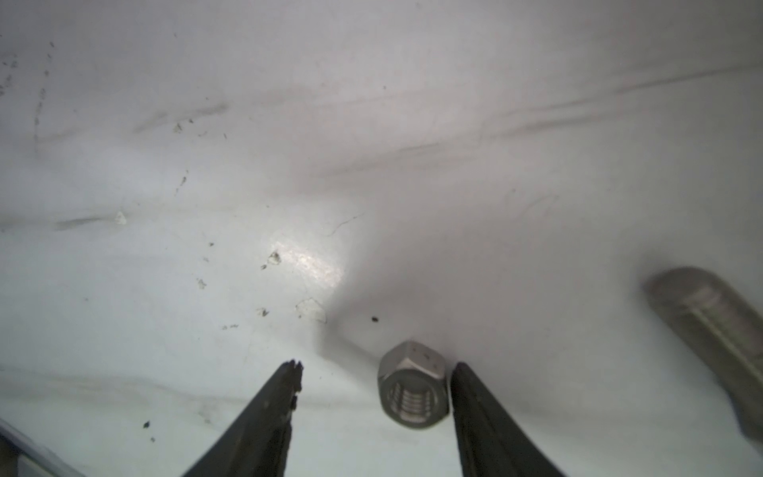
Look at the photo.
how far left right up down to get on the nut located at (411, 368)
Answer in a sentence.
Lining the jaws up with the nut located at (411, 368) requires a translation of 0.6 in to the right and 0.3 in up.
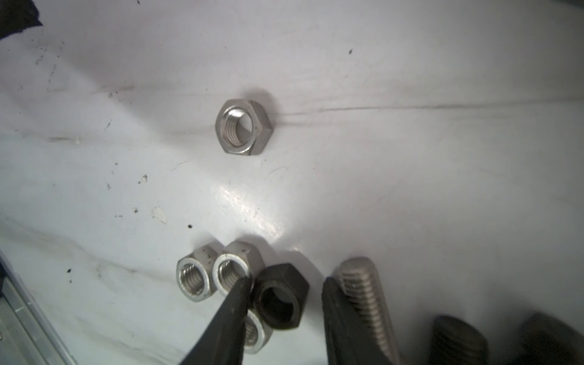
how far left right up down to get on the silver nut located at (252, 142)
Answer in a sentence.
Lining the jaws up with the silver nut located at (252, 142) requires a translation of 0.5 in to the left and 2.3 in up.
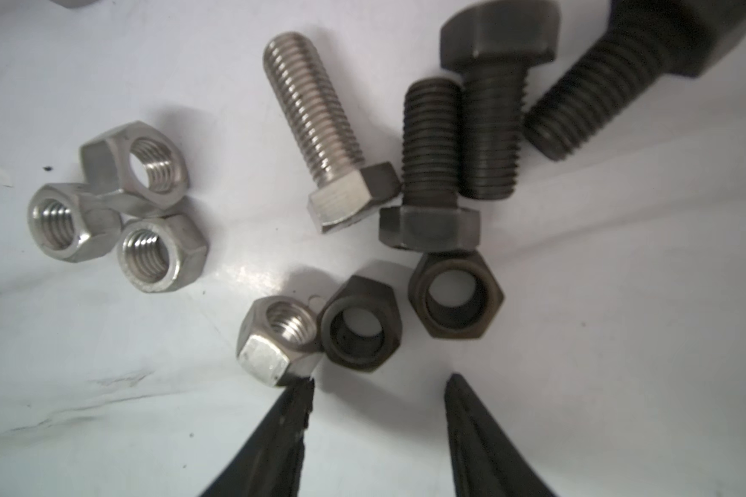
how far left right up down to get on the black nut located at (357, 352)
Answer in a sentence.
Lining the jaws up with the black nut located at (357, 352) requires a translation of 0.2 in to the left and 0.6 in up.
